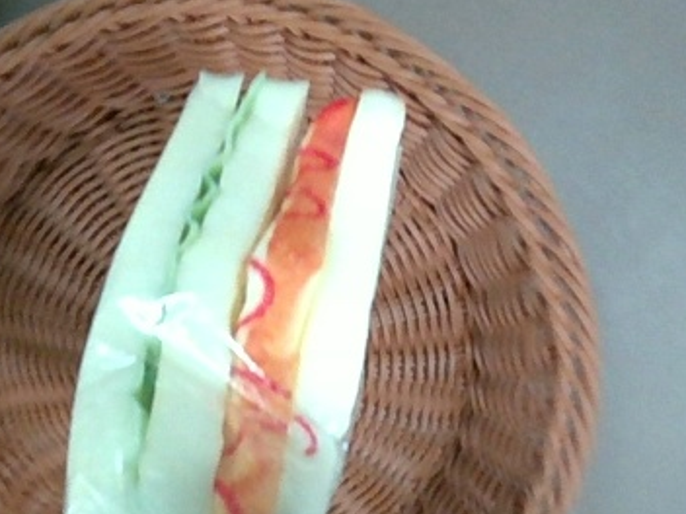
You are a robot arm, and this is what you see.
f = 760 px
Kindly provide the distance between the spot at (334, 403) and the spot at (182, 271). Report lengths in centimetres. The straight-line distance between the spot at (334, 403) and the spot at (182, 271) is 3.4 cm.
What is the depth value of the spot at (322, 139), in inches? The spot at (322, 139) is at a depth of 5.7 in.
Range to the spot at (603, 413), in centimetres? The spot at (603, 413) sits 33.1 cm from the camera.
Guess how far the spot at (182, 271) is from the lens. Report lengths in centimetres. The spot at (182, 271) appears at a camera distance of 12.6 cm.
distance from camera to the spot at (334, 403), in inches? From the viewpoint of this photo, the spot at (334, 403) is 4.8 in away.
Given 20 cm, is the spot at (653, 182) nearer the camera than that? no
